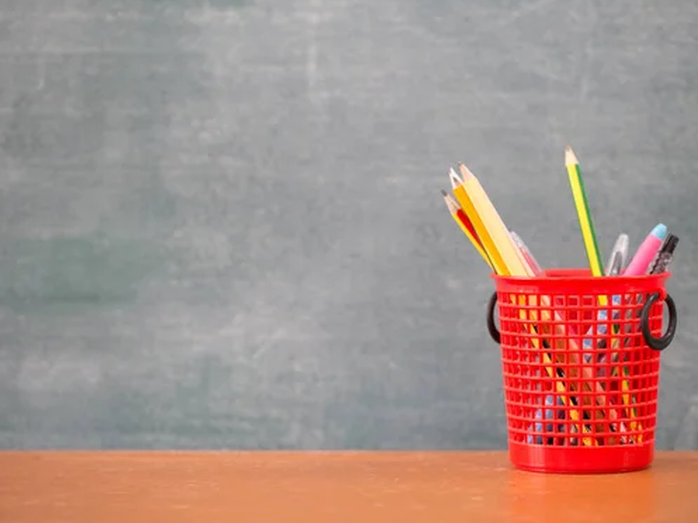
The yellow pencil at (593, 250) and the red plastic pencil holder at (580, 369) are 0.073 meters apart.
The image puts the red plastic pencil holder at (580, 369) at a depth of 1.034 meters.
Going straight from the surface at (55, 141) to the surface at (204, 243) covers 0.118 meters.
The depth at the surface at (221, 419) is 1.171 meters.
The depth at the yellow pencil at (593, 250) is 1.061 meters.
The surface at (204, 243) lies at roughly 1.178 meters from the camera.
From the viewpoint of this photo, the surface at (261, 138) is 1.177 meters away.
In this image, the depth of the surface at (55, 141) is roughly 1.184 meters.
